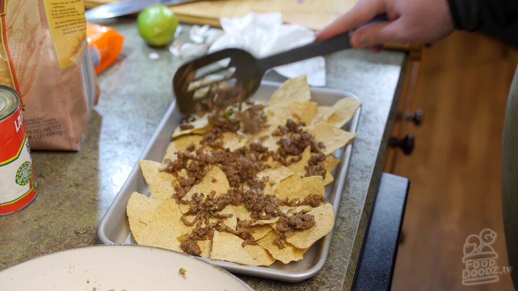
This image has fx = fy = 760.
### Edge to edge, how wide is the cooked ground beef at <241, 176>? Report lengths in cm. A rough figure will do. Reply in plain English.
Maybe 18 cm.

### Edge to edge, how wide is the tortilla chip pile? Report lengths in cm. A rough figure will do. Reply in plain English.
Maybe 19 cm.

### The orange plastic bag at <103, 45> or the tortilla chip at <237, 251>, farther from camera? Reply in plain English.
I think the orange plastic bag.

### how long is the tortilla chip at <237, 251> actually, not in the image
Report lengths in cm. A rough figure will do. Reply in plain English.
My estimate is 7 cm.

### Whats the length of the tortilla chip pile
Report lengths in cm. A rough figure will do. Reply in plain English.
My estimate is 29 cm.

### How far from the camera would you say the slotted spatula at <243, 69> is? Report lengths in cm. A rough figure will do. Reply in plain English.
The slotted spatula at <243, 69> sits about 98 cm away.

